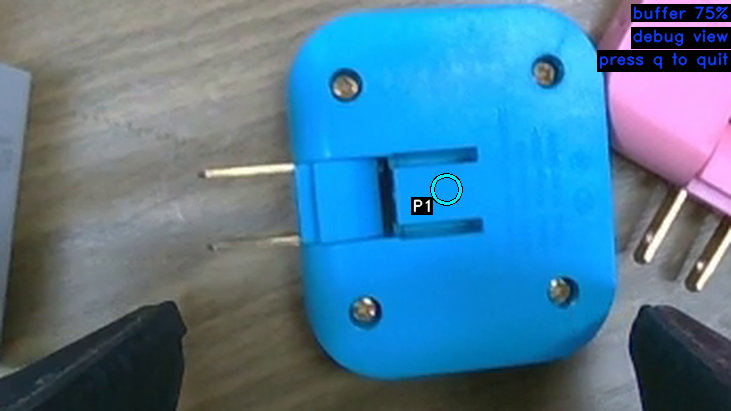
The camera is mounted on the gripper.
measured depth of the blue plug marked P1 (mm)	145
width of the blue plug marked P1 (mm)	56
